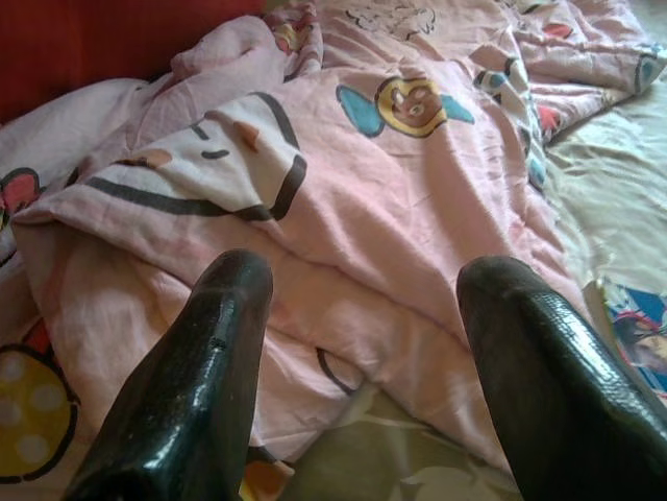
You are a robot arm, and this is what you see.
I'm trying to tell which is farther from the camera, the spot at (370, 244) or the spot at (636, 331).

the spot at (636, 331)

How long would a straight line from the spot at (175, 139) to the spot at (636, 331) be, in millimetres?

374 millimetres

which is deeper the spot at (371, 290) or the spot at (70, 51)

the spot at (70, 51)

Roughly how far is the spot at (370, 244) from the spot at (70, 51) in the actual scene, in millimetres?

276 millimetres

